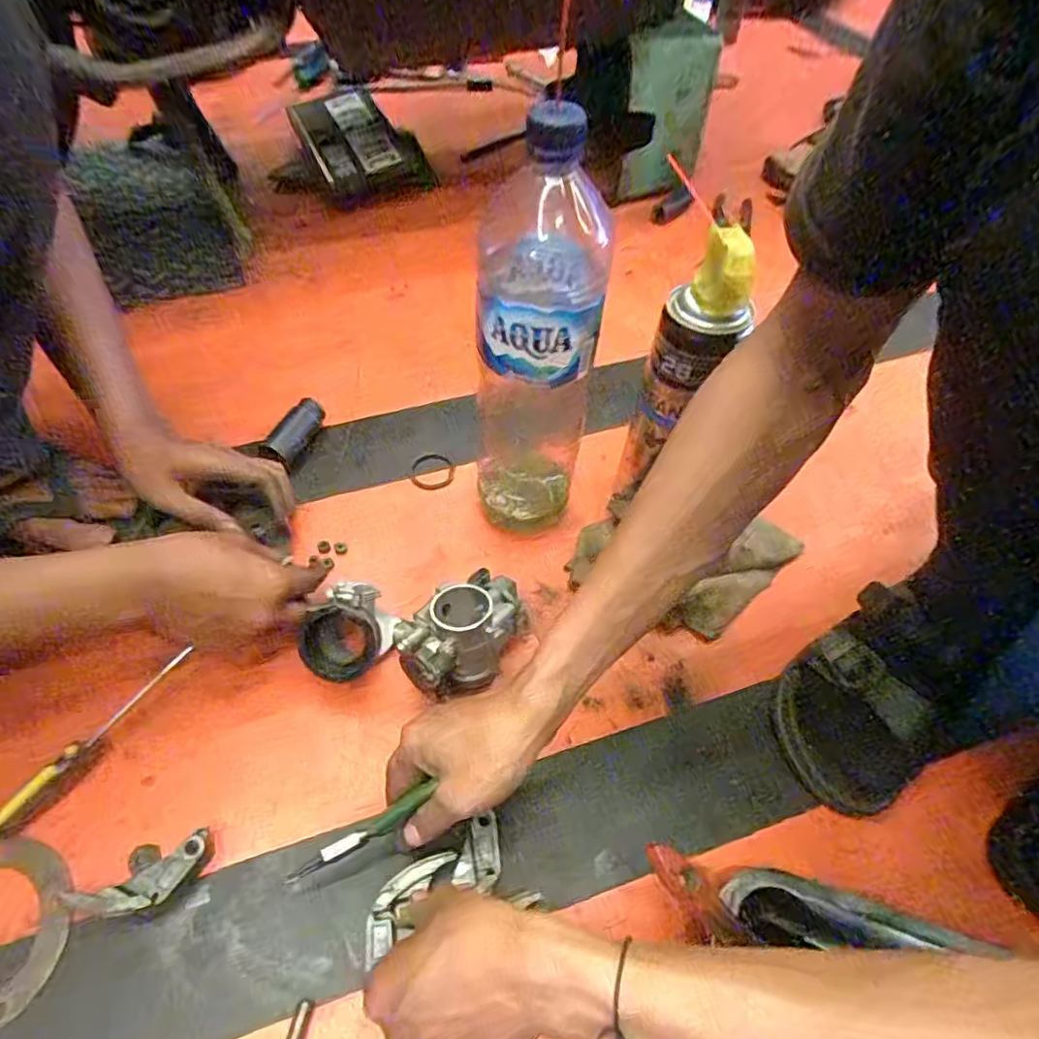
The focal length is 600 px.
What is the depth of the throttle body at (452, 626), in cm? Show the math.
Endpoints: (411, 682), (516, 585)
Actual span ≈ 11.0 cm
Span in pixels = √((516 − 411)² + (682 − 585)²) = 143 px
Distance from the camera = focal length × actual span / span in pixels = 600 × 11.0 / 143 = 46.2 cm
